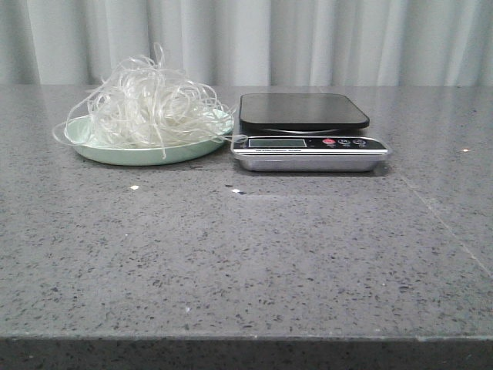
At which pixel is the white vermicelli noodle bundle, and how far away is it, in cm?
(179, 108), 34.9 cm
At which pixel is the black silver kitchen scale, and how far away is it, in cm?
(316, 132), 38.5 cm
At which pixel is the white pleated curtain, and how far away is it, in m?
(249, 46), 0.743 m
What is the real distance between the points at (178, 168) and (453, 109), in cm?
65.4
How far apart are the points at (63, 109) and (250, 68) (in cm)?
39.8
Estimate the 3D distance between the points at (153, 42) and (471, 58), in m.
0.64
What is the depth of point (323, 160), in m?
0.33
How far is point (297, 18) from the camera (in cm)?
78.9
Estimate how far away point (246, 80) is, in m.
0.77
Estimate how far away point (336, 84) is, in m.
0.81
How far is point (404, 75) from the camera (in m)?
0.82
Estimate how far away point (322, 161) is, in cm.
33.1
